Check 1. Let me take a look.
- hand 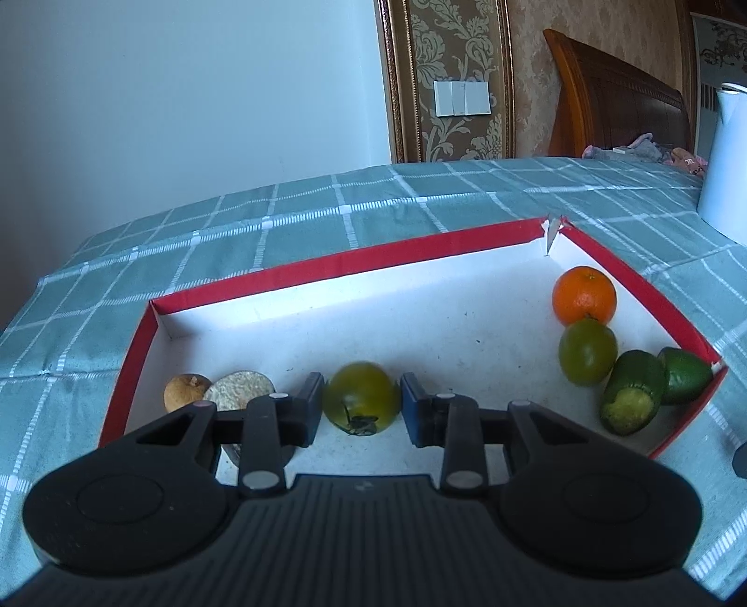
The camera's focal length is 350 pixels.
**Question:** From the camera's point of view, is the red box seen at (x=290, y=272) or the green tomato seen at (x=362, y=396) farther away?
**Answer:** As for the green tomato seen at (x=362, y=396) and the red box seen at (x=290, y=272), the farther away is the red box.

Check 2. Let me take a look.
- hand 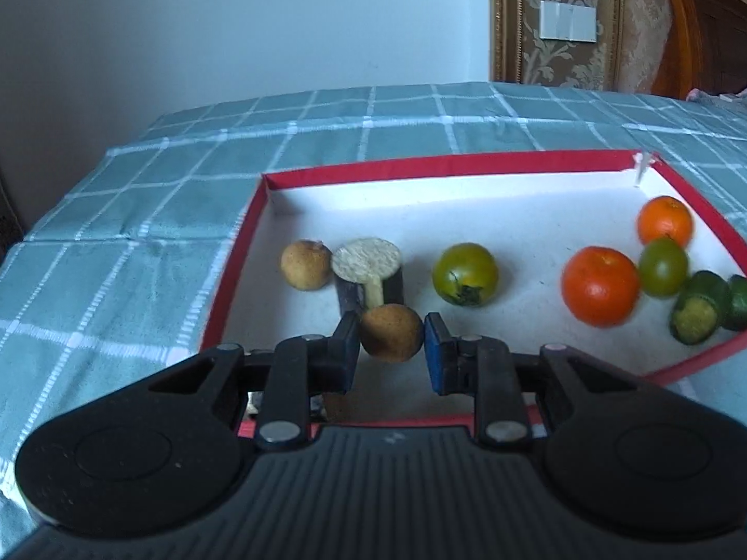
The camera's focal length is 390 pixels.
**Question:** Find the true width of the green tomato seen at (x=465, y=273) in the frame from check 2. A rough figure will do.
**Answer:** Measured across, the green tomato seen at (x=465, y=273) in the frame from check 2 comes to 3 centimetres.

